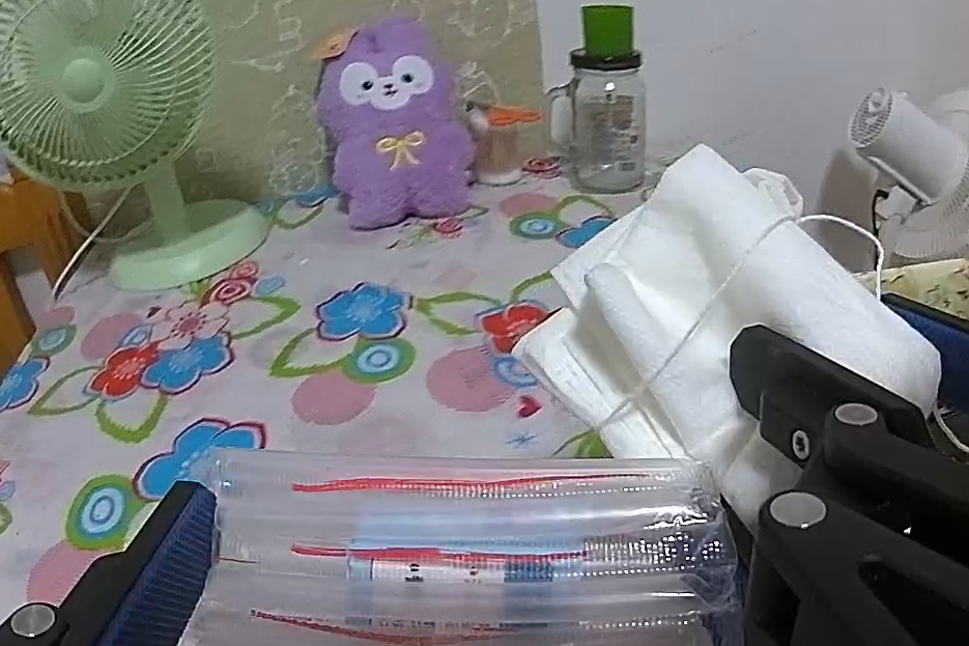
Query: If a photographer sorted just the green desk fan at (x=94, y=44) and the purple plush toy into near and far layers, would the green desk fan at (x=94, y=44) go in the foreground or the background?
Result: the foreground
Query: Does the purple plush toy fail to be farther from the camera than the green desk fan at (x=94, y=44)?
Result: no
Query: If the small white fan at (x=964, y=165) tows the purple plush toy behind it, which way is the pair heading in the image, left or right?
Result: right
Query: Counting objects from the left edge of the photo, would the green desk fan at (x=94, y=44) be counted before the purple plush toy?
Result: yes
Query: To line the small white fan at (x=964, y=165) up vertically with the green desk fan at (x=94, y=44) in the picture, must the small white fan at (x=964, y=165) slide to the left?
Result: yes
